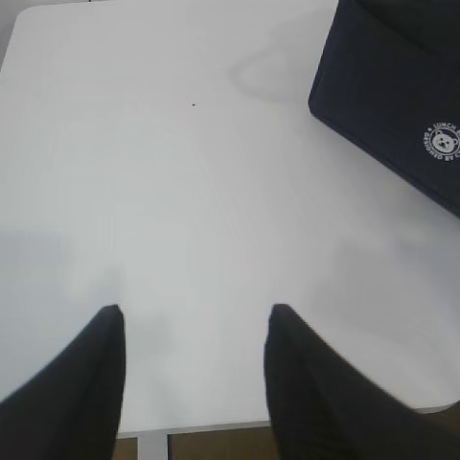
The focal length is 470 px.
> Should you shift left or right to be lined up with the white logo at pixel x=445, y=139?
Right, as far as I can tell.
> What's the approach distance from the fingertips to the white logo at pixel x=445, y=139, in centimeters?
About 25.1 cm.
